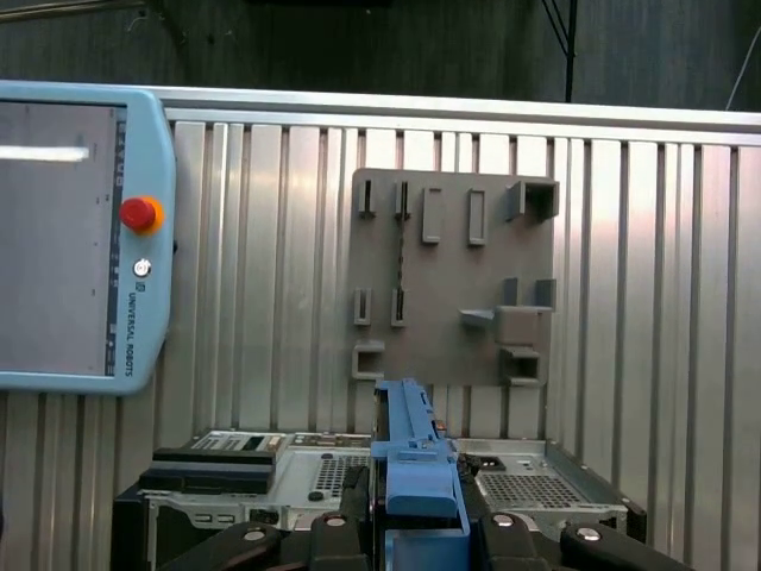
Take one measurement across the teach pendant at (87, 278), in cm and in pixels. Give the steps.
Physical size ≈ 29.3 cm
Opposite edges: (87, 85), (87, 393)
Size in pixels = 393 - 85 = 308 px
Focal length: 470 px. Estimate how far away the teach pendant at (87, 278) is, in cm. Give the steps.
Depth = focal length · physical size / size in pixels = 470 · 29.3 / 308 = 44.7 cm
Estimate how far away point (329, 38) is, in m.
1.322
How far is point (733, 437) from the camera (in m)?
0.491
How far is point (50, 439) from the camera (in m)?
0.477
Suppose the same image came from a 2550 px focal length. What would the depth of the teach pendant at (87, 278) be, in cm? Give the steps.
Depth = focal length · physical size / size in pixels = 2550 · 29.3 / 308 = 242.6 cm
